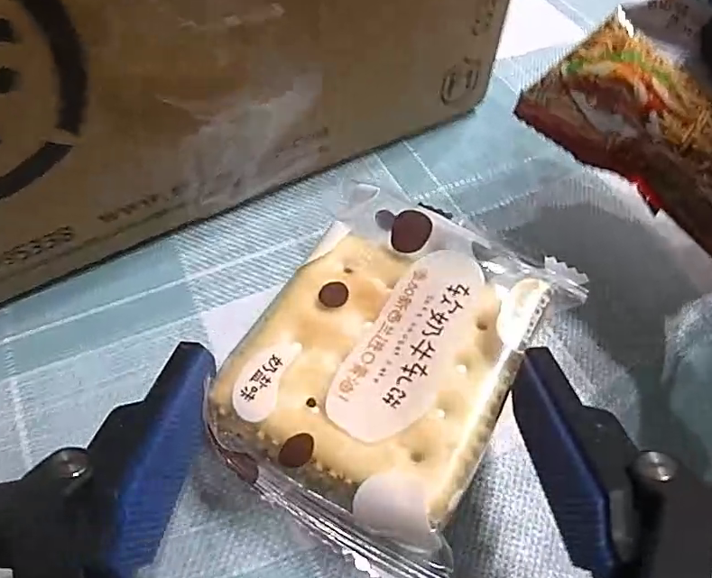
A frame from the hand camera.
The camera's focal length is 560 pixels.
Depth of point column 514, row 192 from the viewer? Reply in plain English.

Point column 514, row 192 lies at roughly 10.9 inches from the camera.

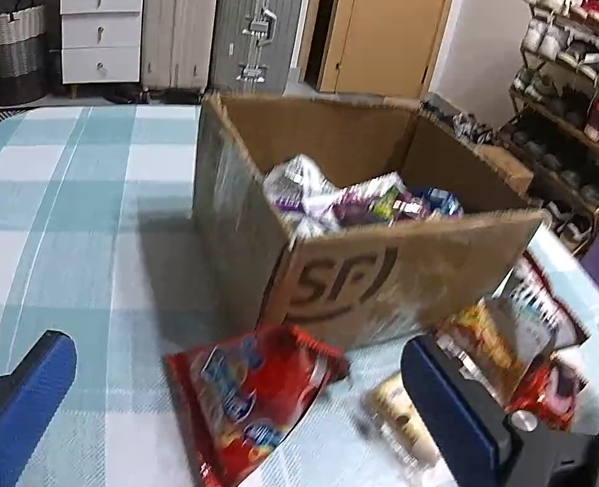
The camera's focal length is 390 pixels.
Depth of point column 298, row 31 from the viewer? Reply in plain English.

Point column 298, row 31 lies at roughly 104.6 inches from the camera.

